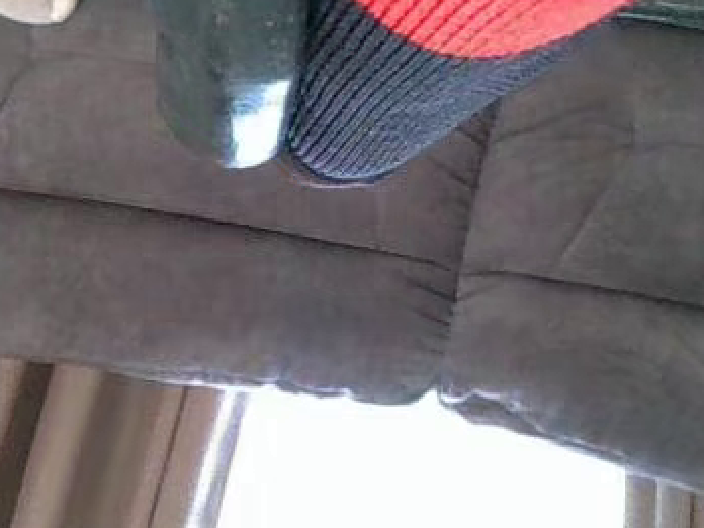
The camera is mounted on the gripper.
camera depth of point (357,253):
35.7 inches.
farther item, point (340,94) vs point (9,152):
Point (9,152).
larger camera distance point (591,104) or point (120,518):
Point (120,518).
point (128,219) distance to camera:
35.7 inches.
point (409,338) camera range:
36.0 inches.
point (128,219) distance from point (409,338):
13.6 inches.
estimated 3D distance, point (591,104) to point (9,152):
25.5 inches.
